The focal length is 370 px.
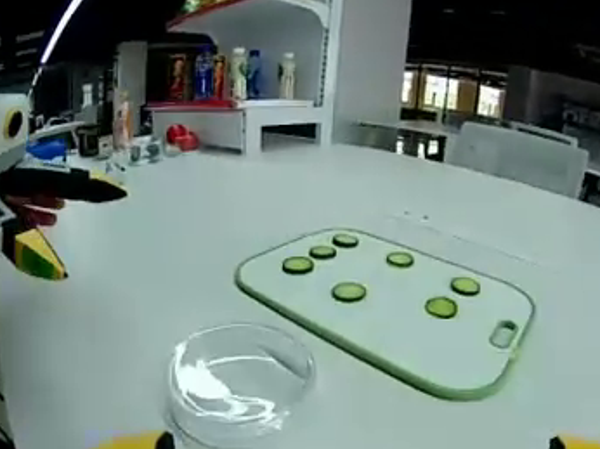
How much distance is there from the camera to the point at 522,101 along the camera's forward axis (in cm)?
473.5

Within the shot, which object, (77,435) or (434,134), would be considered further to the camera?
(434,134)

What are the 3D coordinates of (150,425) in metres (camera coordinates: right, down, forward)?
(-0.104, 0.127, 0.200)

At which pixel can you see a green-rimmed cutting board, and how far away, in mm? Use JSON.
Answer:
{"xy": [448, 342], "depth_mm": 275}

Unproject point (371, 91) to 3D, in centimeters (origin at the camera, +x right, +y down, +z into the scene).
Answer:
(63.6, -126.5, 322.8)

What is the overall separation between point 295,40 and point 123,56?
20.392ft

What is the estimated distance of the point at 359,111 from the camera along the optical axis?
3.18m

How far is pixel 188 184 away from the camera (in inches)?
30.38

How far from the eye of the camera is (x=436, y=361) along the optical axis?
0.832 feet

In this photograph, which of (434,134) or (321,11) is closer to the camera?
(321,11)

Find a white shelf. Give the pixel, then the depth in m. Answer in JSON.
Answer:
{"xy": [300, 39], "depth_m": 1.262}

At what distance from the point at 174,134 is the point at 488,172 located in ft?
3.37

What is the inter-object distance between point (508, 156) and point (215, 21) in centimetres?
121.0

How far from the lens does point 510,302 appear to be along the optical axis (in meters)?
0.33

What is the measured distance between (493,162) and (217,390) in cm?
111.5

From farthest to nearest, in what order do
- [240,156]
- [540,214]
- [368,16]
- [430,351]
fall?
1. [368,16]
2. [240,156]
3. [540,214]
4. [430,351]

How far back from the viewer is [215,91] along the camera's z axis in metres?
1.29

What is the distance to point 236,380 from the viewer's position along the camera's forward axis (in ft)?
0.81

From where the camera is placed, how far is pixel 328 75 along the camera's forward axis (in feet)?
4.17
